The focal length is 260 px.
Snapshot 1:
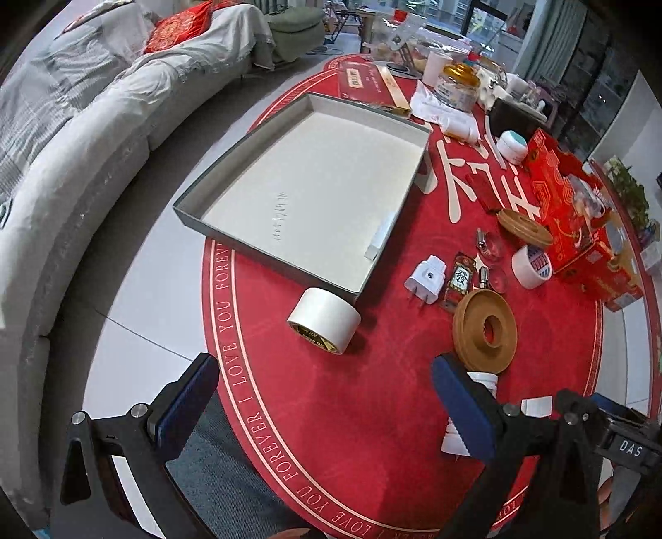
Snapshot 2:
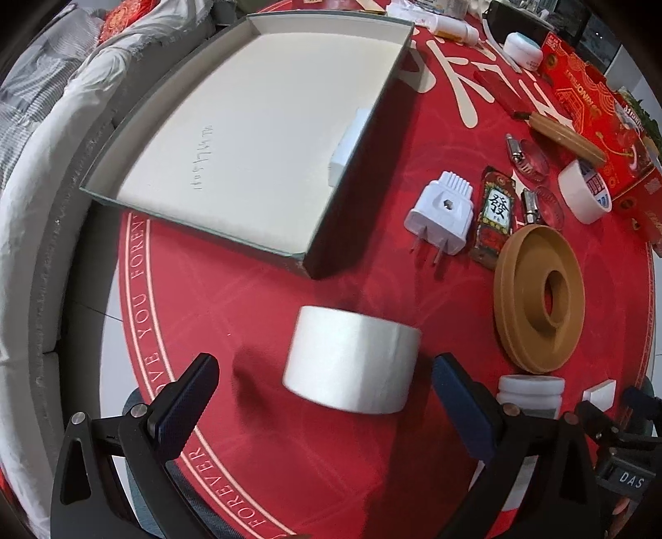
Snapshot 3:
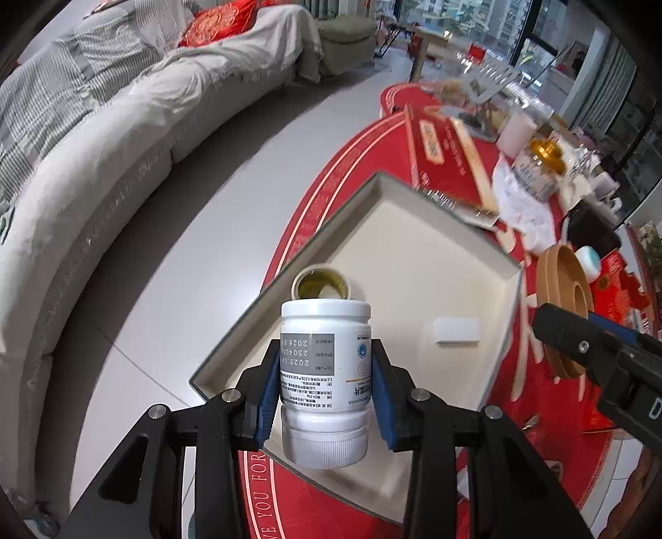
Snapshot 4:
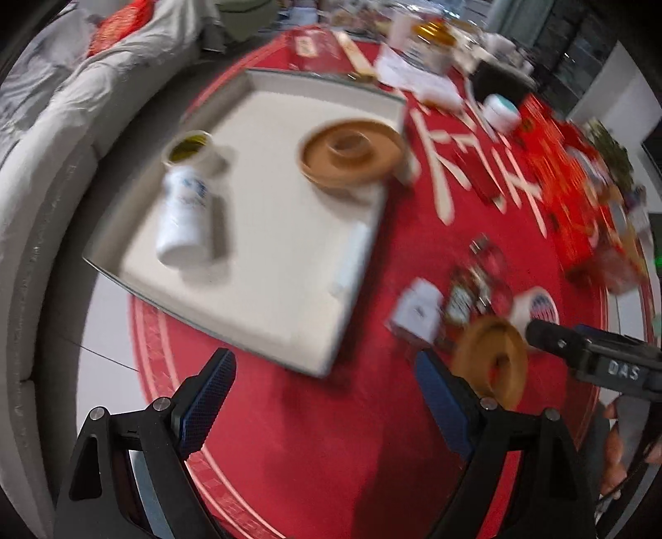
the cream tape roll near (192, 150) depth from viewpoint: 194 millimetres.
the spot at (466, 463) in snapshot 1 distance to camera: 162 millimetres.
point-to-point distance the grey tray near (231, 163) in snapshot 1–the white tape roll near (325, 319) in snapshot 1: 224 millimetres.
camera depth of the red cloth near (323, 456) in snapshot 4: 142 millimetres.
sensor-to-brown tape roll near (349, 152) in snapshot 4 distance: 170 millimetres.
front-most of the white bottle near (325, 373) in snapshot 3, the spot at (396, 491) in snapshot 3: The white bottle near (325, 373) in snapshot 3.
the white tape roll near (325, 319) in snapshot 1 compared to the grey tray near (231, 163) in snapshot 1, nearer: The white tape roll.
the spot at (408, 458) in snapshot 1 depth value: 168 millimetres.
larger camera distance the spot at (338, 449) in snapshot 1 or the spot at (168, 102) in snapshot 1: The spot at (168, 102) in snapshot 1.
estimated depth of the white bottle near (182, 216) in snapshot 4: 143 millimetres.
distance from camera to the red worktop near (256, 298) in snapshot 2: 127 millimetres.
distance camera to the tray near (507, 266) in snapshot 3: 237 millimetres.
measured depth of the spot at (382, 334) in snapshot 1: 212 millimetres.
